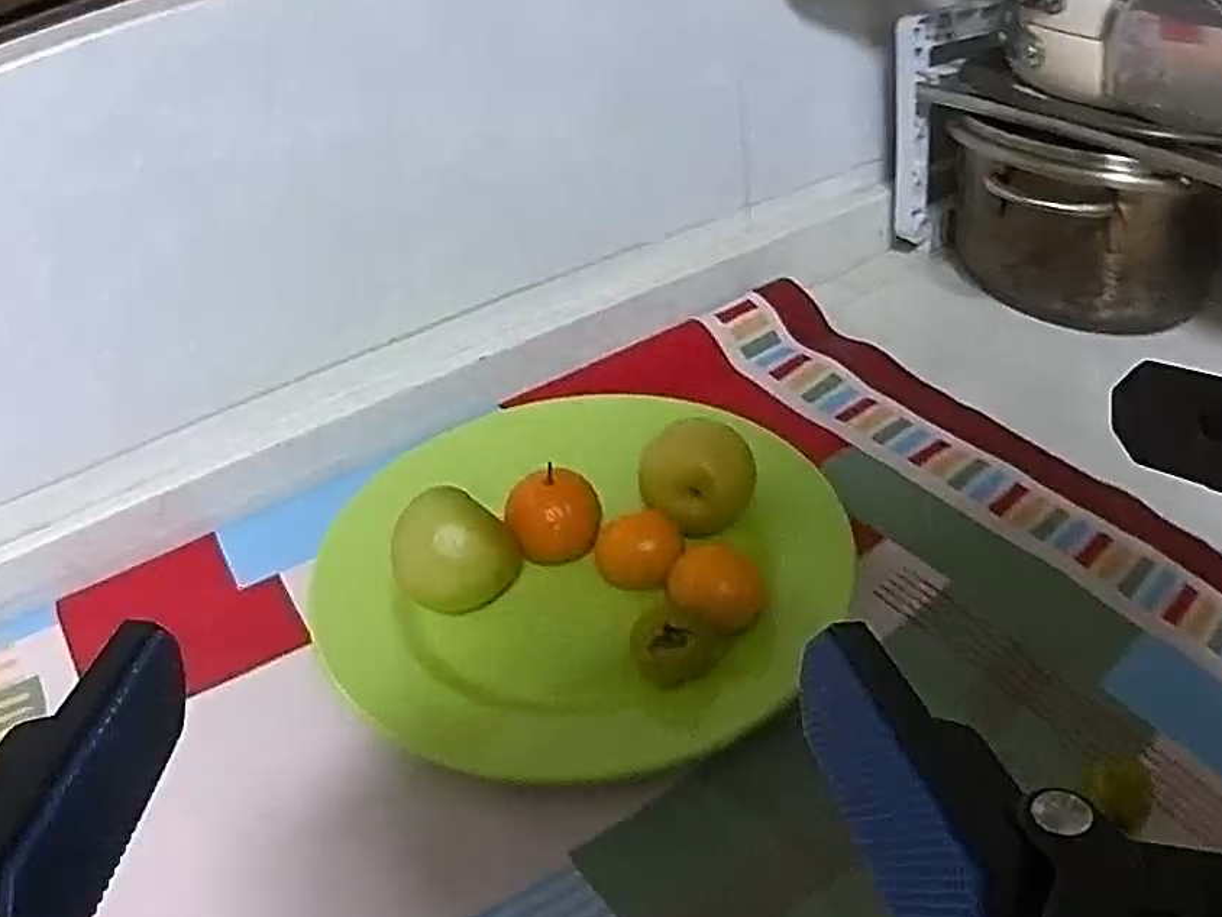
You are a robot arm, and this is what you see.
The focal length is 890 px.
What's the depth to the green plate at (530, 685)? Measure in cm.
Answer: Approximately 31.8cm.
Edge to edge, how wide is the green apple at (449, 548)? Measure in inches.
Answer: About 2.0in, judging by the image.
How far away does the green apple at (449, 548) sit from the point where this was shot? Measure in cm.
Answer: It's about 33.3cm away.
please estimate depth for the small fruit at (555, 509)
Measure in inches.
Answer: 14.1in.
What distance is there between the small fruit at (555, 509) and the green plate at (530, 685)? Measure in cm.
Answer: About 7.4cm apart.
